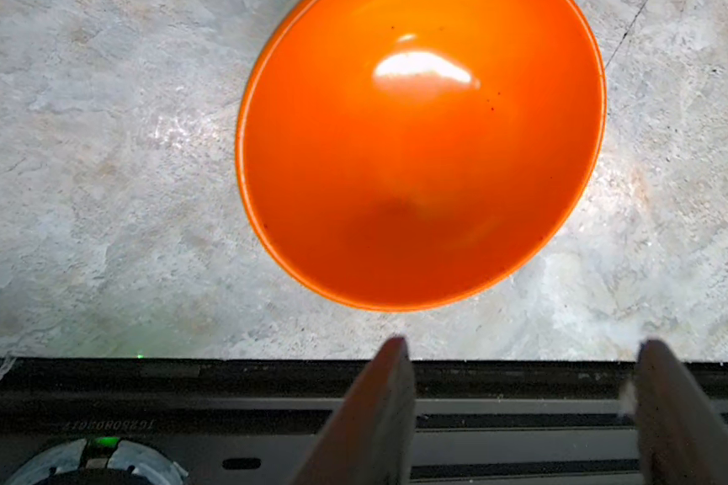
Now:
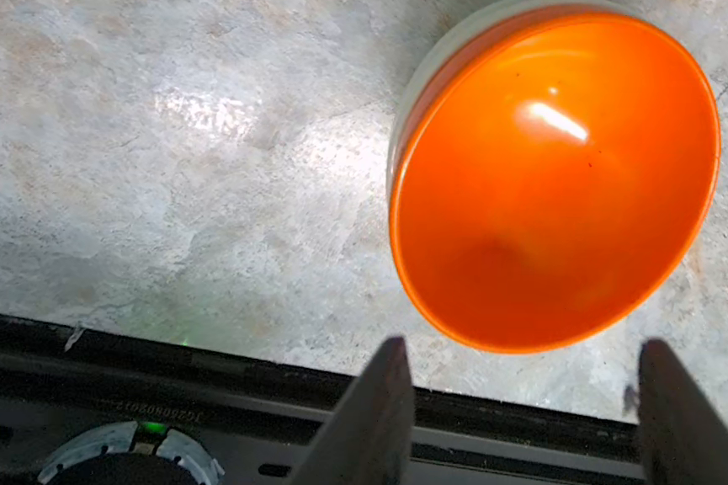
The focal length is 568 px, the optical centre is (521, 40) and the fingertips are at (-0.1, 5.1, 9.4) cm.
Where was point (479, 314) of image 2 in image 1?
[379, 277]
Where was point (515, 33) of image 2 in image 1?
out of view
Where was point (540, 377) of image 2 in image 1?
[502, 330]
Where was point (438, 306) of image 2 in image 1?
[324, 277]
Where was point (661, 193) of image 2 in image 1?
[551, 124]
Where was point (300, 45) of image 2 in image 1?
[174, 38]
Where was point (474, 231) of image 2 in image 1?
[360, 196]
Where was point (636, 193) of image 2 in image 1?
[525, 129]
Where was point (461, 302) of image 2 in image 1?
[354, 268]
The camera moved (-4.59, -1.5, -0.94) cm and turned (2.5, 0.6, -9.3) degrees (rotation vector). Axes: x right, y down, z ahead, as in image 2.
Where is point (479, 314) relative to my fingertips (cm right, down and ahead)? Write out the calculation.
Match in image 1: (379, 277)
Lens distortion: small
With the camera's turn undone = (379, 277) rotated by (-2.5, -0.6, 9.3) degrees = (331, 280)
Parallax in x = 331 − 479 = -148 px
Pixels from centre = 331 − 521 = -190 px
Depth = (focal length × move right − pixels from centre × move ahead) ÷ parallax = (568 × (-4.59) − (-190) × (-0.94)) ÷ (-148) = (-2607.12 − 178.6) ÷ (-148) = -2785.72 ÷ (-148) = 18.8 cm
Right of the camera ≈ -1.4 cm
Down from the camera ≈ 8.5 cm
Offset = (right, down, depth) − fingertips = (-1.4, 8.5, 18.8) − (-0.1, 5.1, 9.4) = (-1.3, 3.4, 9.4) cm
Between the fingers? no
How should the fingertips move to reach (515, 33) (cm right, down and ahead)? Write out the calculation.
Match in image 1: out of view, so can't triangulate
Depth ≈ 16.0 cm
Right of the camera = (x − centre x) × depth ÷ focal length = (515 − 521) × 16.0 ÷ 568 = -0.2 cm
Down from the camera = (y − centre y) × depth ÷ focal length = (33 − 40) × 16.0 ÷ 568 = -0.2 cm
Offset = (right, down, depth) − fingertips = (-0.2, -0.2, 16.0) − (-0.1, 5.1, 9.4) = (-0.1, -5.3, 6.6) cm
Between the fingers? no
